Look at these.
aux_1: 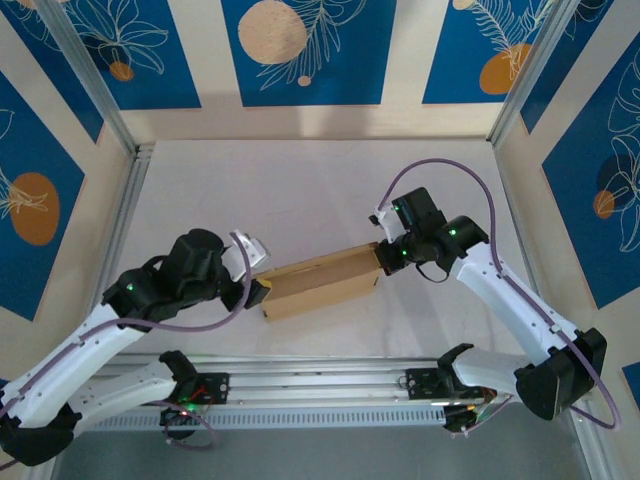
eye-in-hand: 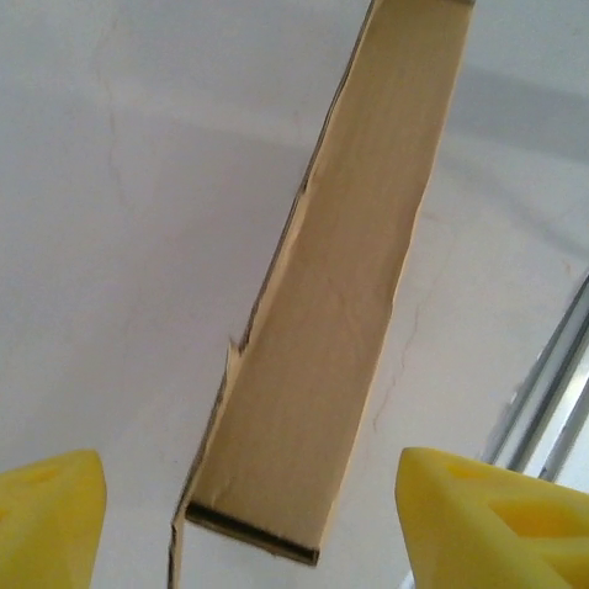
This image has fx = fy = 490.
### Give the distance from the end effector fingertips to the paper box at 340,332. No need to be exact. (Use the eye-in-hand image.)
10 centimeters.

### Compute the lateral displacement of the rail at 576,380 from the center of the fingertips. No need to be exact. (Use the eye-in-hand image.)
23 centimeters to the right.

